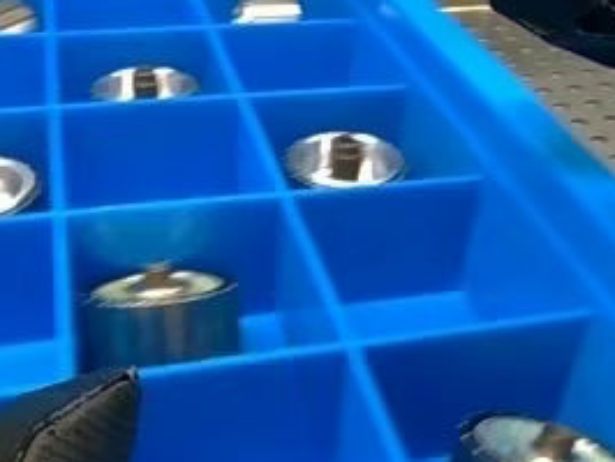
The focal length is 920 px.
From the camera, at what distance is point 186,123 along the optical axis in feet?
0.836

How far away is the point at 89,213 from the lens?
20.4cm

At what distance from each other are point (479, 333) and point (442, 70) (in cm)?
9.8

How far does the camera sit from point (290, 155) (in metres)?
0.254

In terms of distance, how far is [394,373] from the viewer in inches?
6.90

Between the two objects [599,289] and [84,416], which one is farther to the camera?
[599,289]

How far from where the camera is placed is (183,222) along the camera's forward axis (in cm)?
21.0

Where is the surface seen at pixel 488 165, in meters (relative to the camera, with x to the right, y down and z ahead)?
(0.044, -0.016, 0.222)

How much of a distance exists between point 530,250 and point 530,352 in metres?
0.032

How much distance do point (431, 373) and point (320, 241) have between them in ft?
0.181

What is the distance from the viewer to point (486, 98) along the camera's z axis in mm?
228

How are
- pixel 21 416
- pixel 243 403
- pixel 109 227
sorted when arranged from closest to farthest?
1. pixel 21 416
2. pixel 243 403
3. pixel 109 227

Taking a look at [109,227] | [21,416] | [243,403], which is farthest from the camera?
[109,227]

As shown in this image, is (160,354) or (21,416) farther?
(160,354)

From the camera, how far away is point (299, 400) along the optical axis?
0.173 m

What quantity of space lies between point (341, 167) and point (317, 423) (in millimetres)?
91

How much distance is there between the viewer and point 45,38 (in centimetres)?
28.2

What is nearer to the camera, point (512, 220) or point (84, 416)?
point (84, 416)

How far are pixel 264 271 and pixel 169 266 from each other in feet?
0.076

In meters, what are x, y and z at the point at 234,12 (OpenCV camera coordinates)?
(-0.027, -0.081, 0.342)

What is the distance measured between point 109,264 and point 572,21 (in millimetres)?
113

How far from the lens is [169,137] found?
0.256 metres

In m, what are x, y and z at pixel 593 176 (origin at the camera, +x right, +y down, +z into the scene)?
(0.062, -0.012, 0.195)
